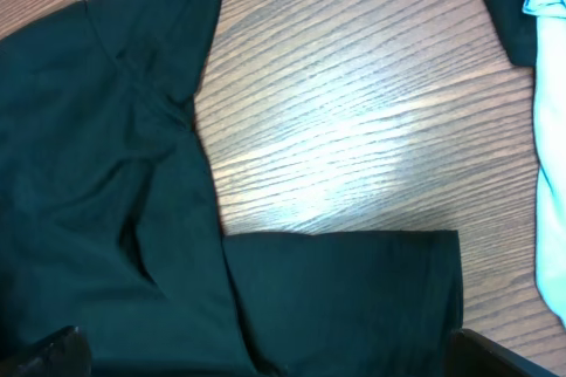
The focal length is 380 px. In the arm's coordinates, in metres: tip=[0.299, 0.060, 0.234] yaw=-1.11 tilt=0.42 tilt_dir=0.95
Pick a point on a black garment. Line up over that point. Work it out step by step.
Black garment: at (252, 327)
Where the gripper would land: (325, 232)
Offset right in the image ≈ -0.065 m
Offset up in the image ≈ -0.089 m
Image right, in the arm's axes = (cos(yaw), sin(yaw)) = (cos(-1.11), sin(-1.11)) = (0.445, -0.896)
Image up, in the arm's axes = (-sin(yaw), cos(yaw)) = (0.896, 0.445)
Move = offset right × image right + offset up × image up = -0.065 × (0.445, -0.896) + (-0.089) × (0.896, 0.445) = (-0.109, 0.019) m
Goal = tip + move = (0.299, 0.060) + (-0.109, 0.019) = (0.190, 0.079) m
Distance to move = √((-0.109)² + 0.019²) = 0.111 m
Lined up before moving (within 0.02 m)? 0.111 ≥ 0.02, so no
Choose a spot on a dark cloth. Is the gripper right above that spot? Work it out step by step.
Dark cloth: at (515, 24)
Where the gripper would land: (325, 232)
Offset right in the image ≈ 0.142 m
Offset up in the image ≈ 0.164 m
Image right, in the arm's axes = (cos(yaw), sin(yaw)) = (cos(-1.11), sin(-1.11)) = (0.445, -0.896)
Image up, in the arm's axes = (-sin(yaw), cos(yaw)) = (0.896, 0.445)
Move = offset right × image right + offset up × image up = 0.142 × (0.445, -0.896) + 0.164 × (0.896, 0.445) = (0.210, -0.054) m
Goal = tip + move = (0.299, 0.060) + (0.210, -0.054) = (0.509, 0.006) m
Distance to move = √(0.210² + (-0.054)²) = 0.217 m
Lined up (within 0.02 m)? 0.217 ≥ 0.02, so no
